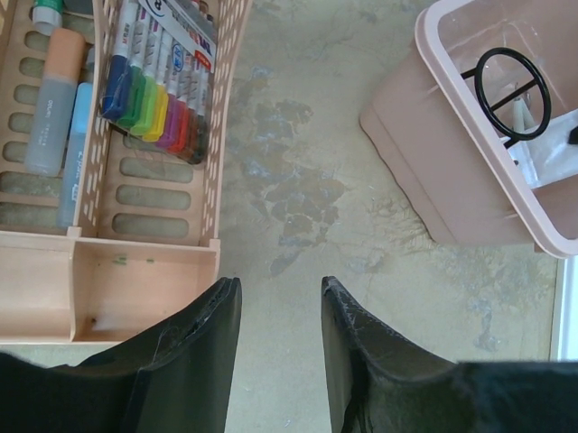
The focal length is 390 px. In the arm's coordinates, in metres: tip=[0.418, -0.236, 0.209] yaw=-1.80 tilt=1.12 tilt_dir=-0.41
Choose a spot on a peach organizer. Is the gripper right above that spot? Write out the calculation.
Peach organizer: pixel (22, 283)
Where the gripper would land: (210, 305)
Error right in the picture ≈ -0.129 m
Error up in the picture ≈ 0.010 m
Picture right, in the arm's axes = (cos(yaw), sin(yaw)) = (cos(-1.80), sin(-1.80)) = (-0.227, -0.974)
Picture up, in the arm's axes = (-sin(yaw), cos(yaw)) = (0.974, -0.227)
Move = error right × picture right + error up × picture up = -0.129 × (-0.227, -0.974) + 0.010 × (0.974, -0.227) = (0.039, 0.123) m
Goal = tip + move = (0.418, -0.236) + (0.039, 0.123) = (0.457, -0.113) m
Distance to move = √(0.039² + 0.123²) = 0.129 m
Lined up (within 0.02 m)? 0.129 ≥ 0.02, so no
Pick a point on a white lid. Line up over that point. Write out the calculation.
White lid: pixel (45, 17)
Where the gripper would land: (210, 305)
Error right in the picture ≈ -0.144 m
Error up in the picture ≈ 0.213 m
Picture right, in the arm's axes = (cos(yaw), sin(yaw)) = (cos(-1.80), sin(-1.80)) = (-0.227, -0.974)
Picture up, in the arm's axes = (-sin(yaw), cos(yaw)) = (0.974, -0.227)
Move = error right × picture right + error up × picture up = -0.144 × (-0.227, -0.974) + 0.213 × (0.974, -0.227) = (0.240, 0.092) m
Goal = tip + move = (0.418, -0.236) + (0.240, 0.092) = (0.658, -0.144) m
Distance to move = √(0.240² + 0.092²) = 0.257 m
Lined up to begin with (within 0.02 m)? 0.257 ≥ 0.02, so no
